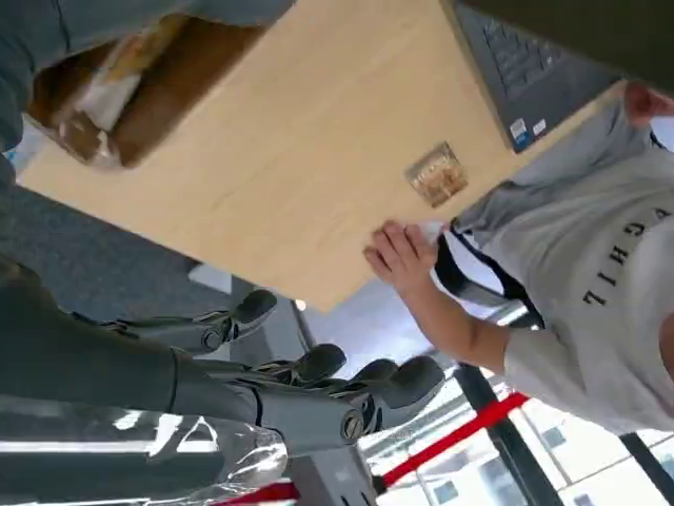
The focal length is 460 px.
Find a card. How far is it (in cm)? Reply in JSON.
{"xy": [439, 174], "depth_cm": 54.0}
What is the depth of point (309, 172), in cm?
46.1
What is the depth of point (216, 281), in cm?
172.6
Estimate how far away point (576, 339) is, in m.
0.75
